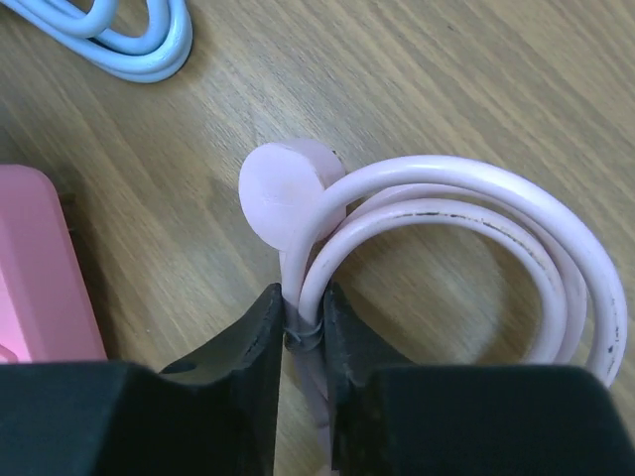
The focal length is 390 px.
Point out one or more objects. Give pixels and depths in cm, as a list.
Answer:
- round pale pink plastic plug [288,193]: 12.7 cm
- brown wooden table [476,69]: 14.9 cm

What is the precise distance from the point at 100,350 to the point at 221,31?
0.475 ft

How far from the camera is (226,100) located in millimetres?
166

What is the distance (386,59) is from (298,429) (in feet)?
0.505

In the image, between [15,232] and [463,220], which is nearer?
[463,220]

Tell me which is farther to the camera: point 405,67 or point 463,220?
point 405,67

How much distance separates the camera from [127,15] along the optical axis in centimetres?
17.4

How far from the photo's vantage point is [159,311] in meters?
0.172

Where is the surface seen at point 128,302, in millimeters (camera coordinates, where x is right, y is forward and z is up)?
(-86, 175, -28)

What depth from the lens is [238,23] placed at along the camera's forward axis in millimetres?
165

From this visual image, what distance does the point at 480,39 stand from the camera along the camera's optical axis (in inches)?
5.84

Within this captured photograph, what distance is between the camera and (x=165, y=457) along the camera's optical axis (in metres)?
0.039

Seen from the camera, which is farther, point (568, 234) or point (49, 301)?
point (49, 301)

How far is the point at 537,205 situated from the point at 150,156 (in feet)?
0.501

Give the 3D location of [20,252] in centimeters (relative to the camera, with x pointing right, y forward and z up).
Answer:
(-10.6, 13.7, -0.4)

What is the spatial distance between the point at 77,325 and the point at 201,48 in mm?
126

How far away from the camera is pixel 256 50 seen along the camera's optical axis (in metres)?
0.164

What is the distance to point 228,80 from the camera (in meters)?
0.166
